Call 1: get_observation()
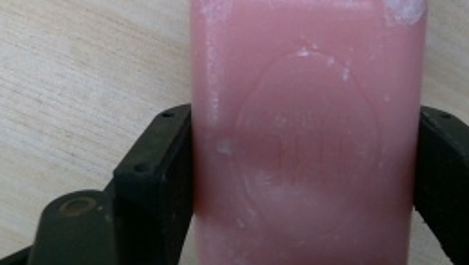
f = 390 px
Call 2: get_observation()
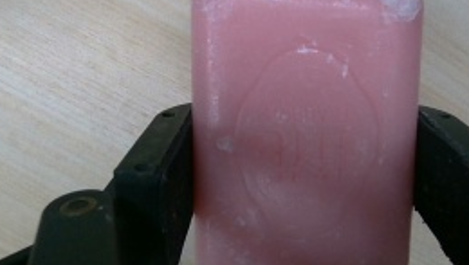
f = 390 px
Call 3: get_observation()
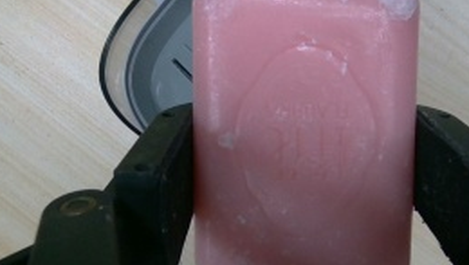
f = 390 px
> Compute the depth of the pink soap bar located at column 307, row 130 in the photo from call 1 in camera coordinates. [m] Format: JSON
{"answer_m": 0.078}
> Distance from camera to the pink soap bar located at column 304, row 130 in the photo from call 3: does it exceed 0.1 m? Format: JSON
{"answer": false}
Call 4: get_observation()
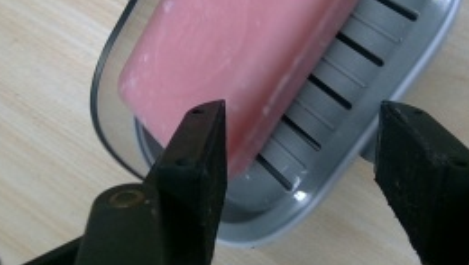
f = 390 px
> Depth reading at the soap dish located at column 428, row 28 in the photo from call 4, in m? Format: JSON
{"answer_m": 0.110}
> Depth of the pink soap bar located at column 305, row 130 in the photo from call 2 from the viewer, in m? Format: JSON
{"answer_m": 0.081}
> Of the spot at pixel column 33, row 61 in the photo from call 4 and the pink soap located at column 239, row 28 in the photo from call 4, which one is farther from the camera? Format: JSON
{"answer": "spot at pixel column 33, row 61 in the photo from call 4"}
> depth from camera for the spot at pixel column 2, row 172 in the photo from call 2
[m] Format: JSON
{"answer_m": 0.169}
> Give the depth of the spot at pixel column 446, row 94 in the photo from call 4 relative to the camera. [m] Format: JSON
{"answer_m": 0.153}
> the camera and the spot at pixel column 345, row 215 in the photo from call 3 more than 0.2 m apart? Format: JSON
{"answer": false}
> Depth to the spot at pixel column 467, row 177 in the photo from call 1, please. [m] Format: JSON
{"answer_m": 0.068}
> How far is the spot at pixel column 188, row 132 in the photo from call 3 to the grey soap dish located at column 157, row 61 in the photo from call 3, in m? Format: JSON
{"answer_m": 0.109}
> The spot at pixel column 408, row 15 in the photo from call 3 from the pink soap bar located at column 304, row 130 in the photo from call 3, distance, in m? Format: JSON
{"answer_m": 0.033}
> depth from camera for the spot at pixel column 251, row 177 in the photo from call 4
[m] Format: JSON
{"answer_m": 0.150}
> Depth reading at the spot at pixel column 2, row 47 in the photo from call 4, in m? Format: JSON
{"answer_m": 0.215}
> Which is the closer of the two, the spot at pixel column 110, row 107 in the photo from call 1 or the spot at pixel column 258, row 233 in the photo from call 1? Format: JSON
{"answer": "spot at pixel column 258, row 233 in the photo from call 1"}
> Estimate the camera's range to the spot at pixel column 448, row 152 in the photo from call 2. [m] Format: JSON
{"answer_m": 0.074}
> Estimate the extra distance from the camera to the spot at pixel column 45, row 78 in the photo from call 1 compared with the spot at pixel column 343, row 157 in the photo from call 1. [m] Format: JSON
{"answer_m": 0.048}
